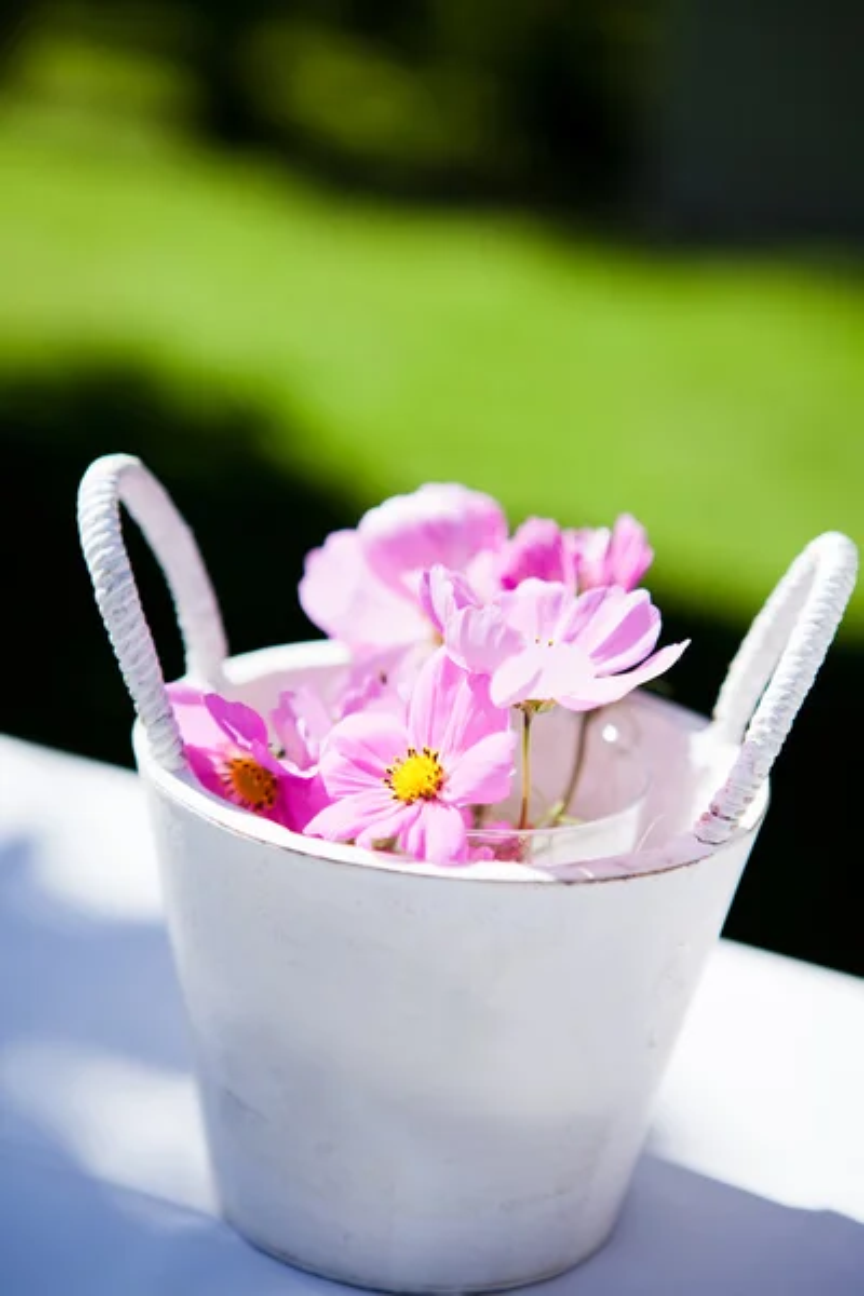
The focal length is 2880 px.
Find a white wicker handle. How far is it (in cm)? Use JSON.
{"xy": [776, 672], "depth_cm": 75.1}
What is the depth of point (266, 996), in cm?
77.4
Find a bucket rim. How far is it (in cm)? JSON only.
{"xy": [400, 865], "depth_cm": 74.0}
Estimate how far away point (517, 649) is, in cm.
74.8
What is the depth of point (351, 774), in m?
0.76
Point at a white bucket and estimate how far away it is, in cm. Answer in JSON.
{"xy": [437, 975], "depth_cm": 75.1}
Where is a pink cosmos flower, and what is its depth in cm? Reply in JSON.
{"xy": [562, 644], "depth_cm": 75.2}
